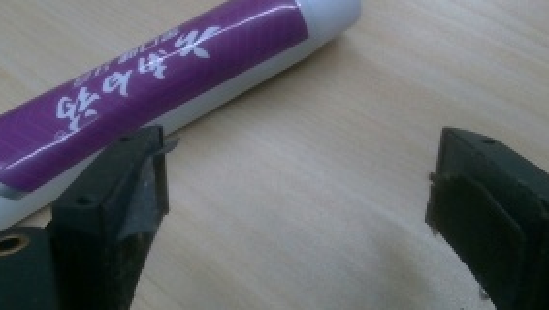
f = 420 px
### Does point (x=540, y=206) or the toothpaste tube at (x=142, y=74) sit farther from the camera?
The toothpaste tube at (x=142, y=74), it's more distant.

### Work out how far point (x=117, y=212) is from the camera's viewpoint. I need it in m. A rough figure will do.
Estimated at 0.07 m.

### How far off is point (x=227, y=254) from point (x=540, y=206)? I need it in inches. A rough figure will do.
Just about 3 in.

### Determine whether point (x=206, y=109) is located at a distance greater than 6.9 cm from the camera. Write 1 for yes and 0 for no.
1

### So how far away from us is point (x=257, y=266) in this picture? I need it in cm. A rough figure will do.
The depth is 13 cm.

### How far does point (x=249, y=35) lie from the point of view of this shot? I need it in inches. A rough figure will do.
5 in.

